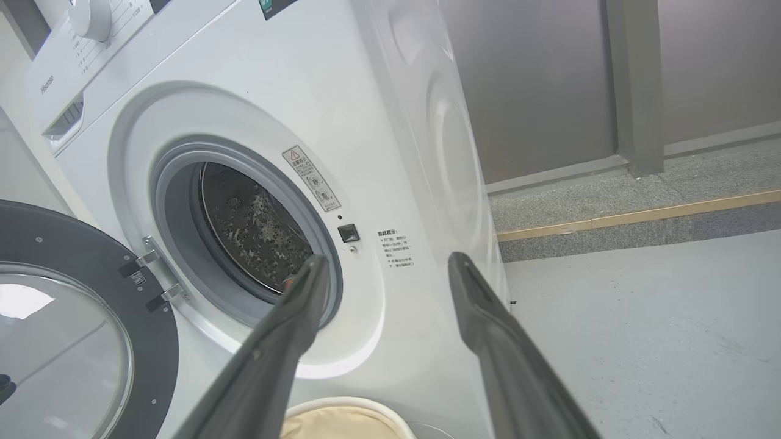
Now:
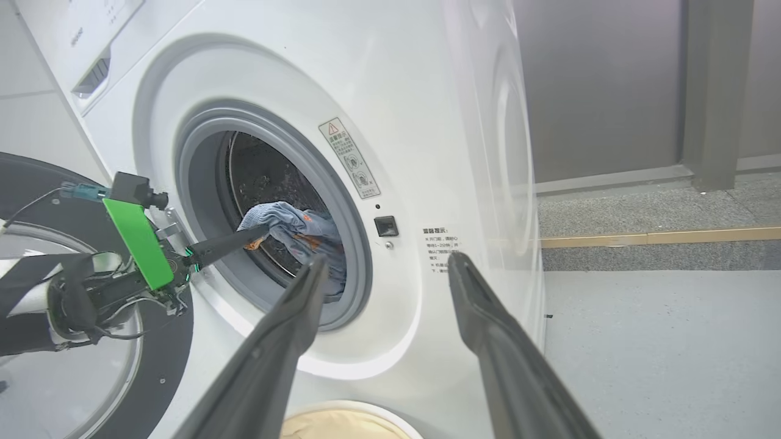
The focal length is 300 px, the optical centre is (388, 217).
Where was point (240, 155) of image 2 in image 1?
[211, 182]
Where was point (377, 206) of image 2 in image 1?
[339, 217]
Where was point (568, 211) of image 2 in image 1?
[523, 206]
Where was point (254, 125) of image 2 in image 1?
[224, 156]
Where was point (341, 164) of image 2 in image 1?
[305, 184]
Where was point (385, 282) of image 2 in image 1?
[353, 282]
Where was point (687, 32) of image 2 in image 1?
[608, 38]
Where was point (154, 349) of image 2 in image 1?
[145, 369]
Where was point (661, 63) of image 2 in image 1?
[589, 67]
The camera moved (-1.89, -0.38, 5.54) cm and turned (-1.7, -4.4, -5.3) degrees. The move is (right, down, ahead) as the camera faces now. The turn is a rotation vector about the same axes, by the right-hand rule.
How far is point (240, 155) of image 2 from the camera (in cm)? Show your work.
Match in image 1: (211, 182)
Lens distortion: small
Without the rotation = (211, 182) rotated by (1.7, 4.4, 5.3) degrees = (244, 160)
Shift in y = 160 − 155 = 5 px, too small to triangulate
Estimated depth ≈ 51.9 cm
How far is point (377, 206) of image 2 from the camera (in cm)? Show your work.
Match in image 1: (339, 217)
Lens distortion: small
Without the rotation = (339, 217) rotated by (1.7, 4.4, 5.3) degrees = (363, 205)
Shift in x = 363 − 377 = -14 px
Pixels from centre = 363 − 388 = -25 px
Depth = (focal length × move right − pixels from centre × move ahead) ÷ shift = (300 × (-1.89) − (-25) × 5.54) ÷ (-14) = (-567 − (-138.5)) ÷ (-14) = -428.5 ÷ (-14) = 30.6 cm
